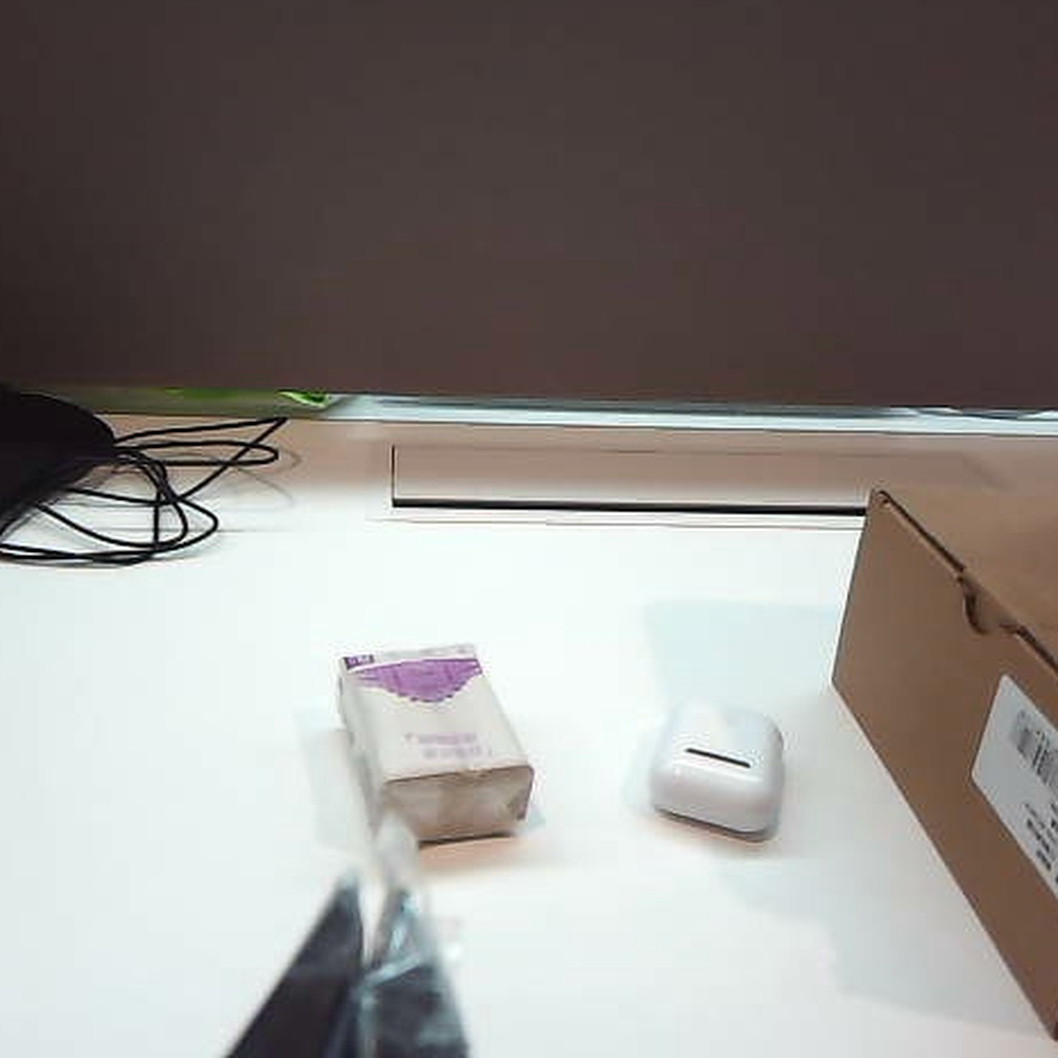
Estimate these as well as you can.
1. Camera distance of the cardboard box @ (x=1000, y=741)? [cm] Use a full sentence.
From the viewpoint of this photo, the cardboard box @ (x=1000, y=741) is 31.9 cm away.
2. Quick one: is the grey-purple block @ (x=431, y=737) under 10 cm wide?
Yes.
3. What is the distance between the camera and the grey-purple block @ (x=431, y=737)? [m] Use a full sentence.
The camera sees the grey-purple block @ (x=431, y=737) at a depth of 0.350 m.
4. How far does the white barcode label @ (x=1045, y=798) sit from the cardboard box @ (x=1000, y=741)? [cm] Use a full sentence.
The real-world distance between the cardboard box @ (x=1000, y=741) and the white barcode label @ (x=1045, y=798) is approximately 2.5 cm.
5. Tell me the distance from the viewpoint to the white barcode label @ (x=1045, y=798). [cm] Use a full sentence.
Relative to the camera, the white barcode label @ (x=1045, y=798) sits at a depth of 29.7 cm.
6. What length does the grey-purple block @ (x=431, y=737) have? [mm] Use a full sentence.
Based on the photo, the length of the grey-purple block @ (x=431, y=737) is estimated at 75 mm.
